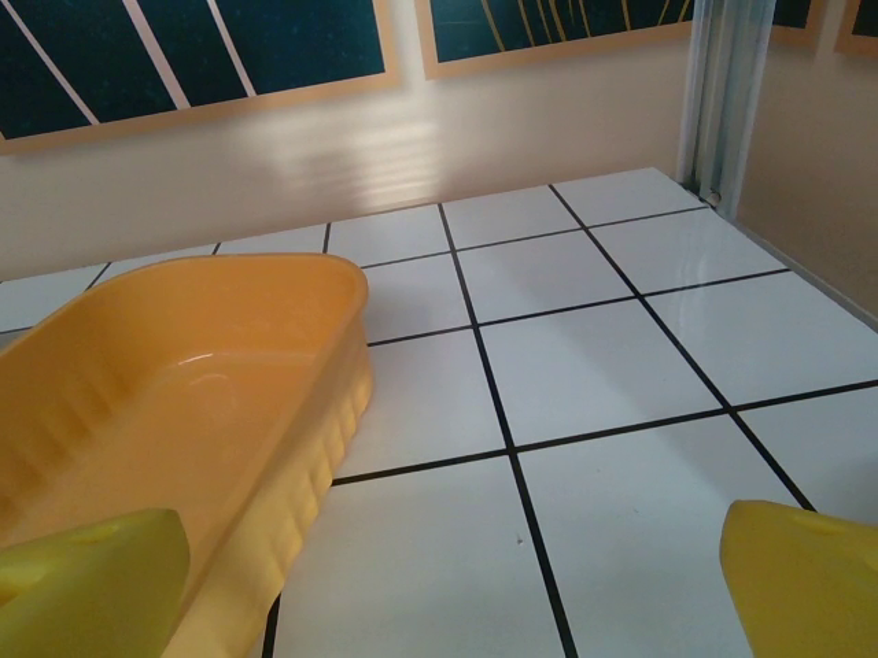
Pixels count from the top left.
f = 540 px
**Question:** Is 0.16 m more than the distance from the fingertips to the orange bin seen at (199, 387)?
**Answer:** no

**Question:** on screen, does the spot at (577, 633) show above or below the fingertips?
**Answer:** below

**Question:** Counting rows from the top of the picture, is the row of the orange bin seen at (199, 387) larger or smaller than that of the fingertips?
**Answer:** smaller

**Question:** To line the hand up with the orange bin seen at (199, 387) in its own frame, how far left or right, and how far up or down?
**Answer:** 0.136 m left / 0.088 m down

